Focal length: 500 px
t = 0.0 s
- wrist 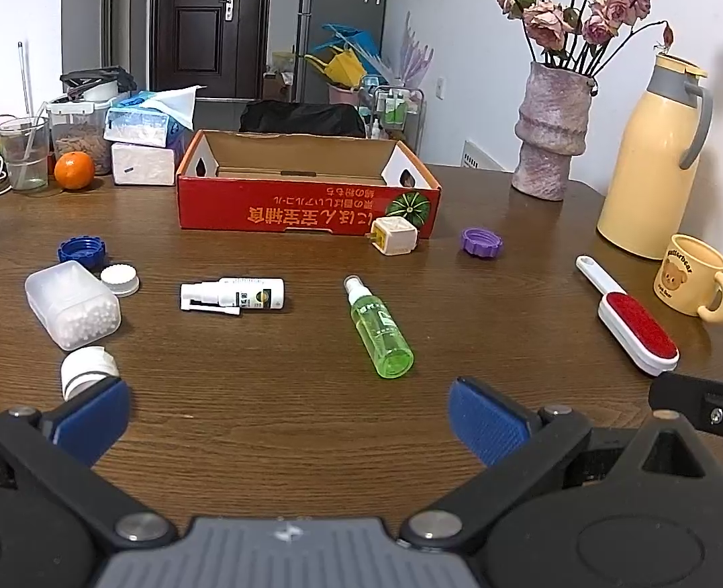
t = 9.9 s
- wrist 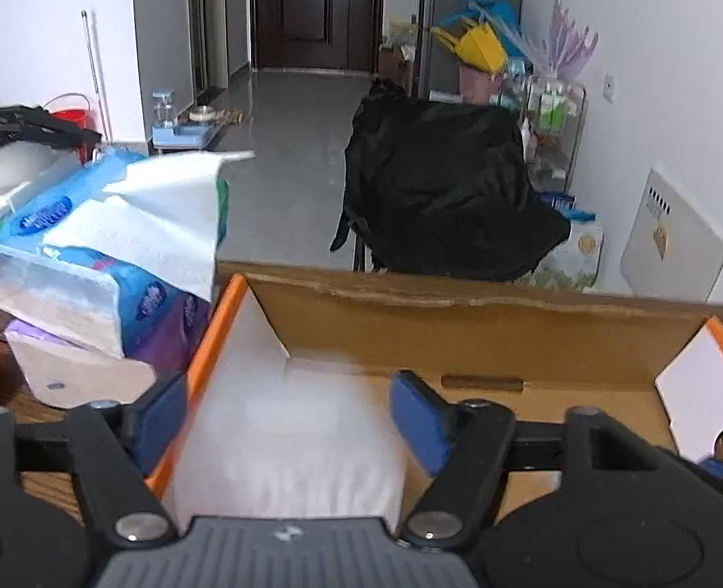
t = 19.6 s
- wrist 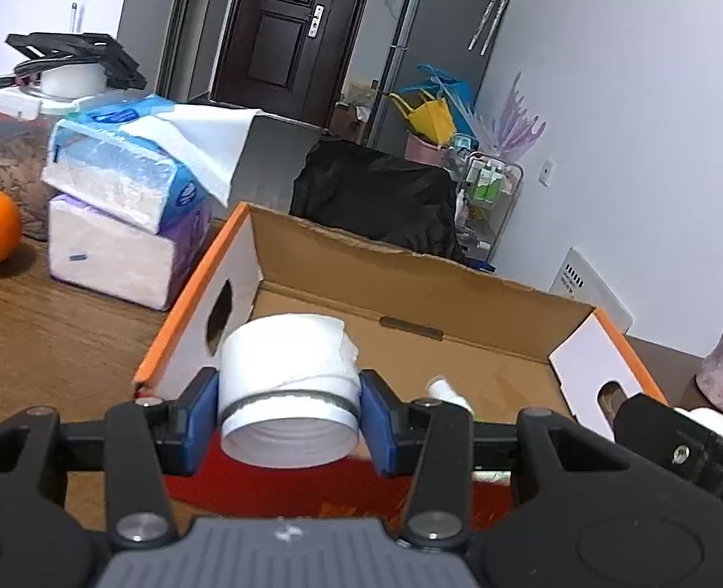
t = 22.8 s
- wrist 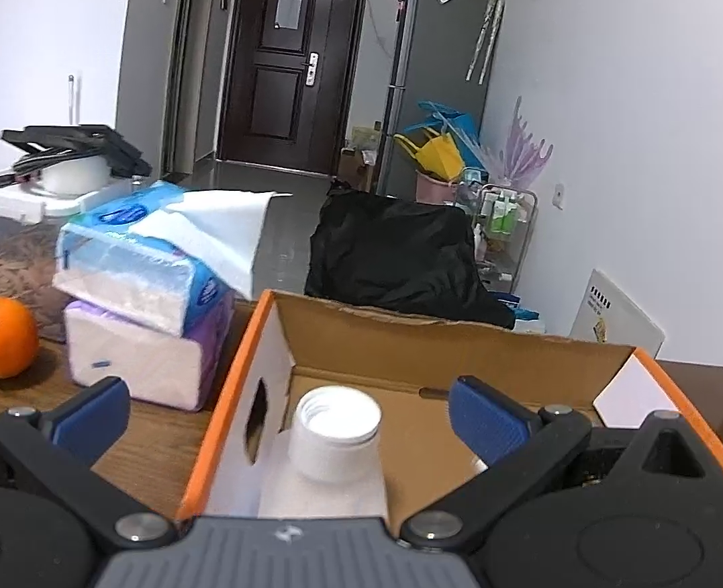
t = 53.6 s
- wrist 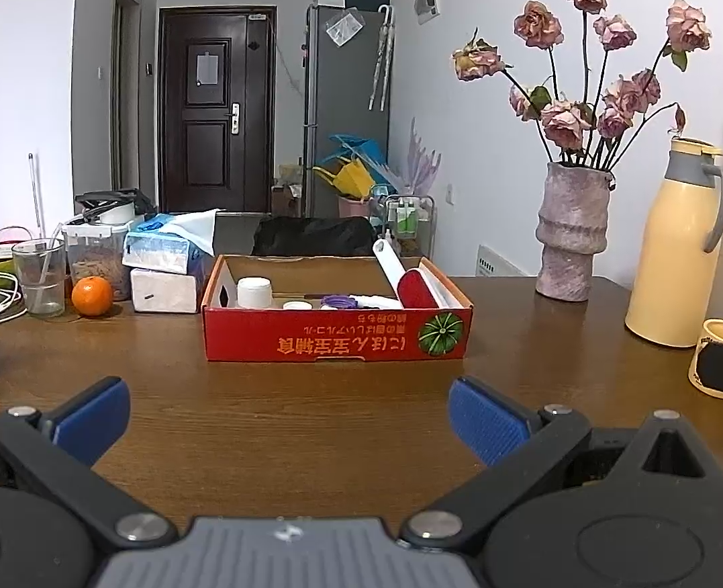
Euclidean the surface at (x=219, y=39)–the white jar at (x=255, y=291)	4.5 m
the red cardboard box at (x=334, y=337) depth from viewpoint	0.6 m
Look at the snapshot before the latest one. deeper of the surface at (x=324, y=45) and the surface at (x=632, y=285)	the surface at (x=324, y=45)
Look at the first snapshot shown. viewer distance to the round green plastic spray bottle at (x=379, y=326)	0.4 m
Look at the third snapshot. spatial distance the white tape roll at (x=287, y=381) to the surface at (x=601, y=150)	1.5 m
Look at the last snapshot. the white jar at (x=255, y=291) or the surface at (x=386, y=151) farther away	the surface at (x=386, y=151)
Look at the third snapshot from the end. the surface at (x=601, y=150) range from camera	1.4 m
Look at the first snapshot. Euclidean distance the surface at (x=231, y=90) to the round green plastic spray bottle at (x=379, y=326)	4.7 m
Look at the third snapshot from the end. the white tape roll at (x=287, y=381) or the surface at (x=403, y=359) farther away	the surface at (x=403, y=359)
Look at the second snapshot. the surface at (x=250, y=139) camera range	2.7 m
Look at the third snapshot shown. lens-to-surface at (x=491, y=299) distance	0.4 m
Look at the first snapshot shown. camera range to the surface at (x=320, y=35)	2.9 m
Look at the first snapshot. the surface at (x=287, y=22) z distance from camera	4.2 m
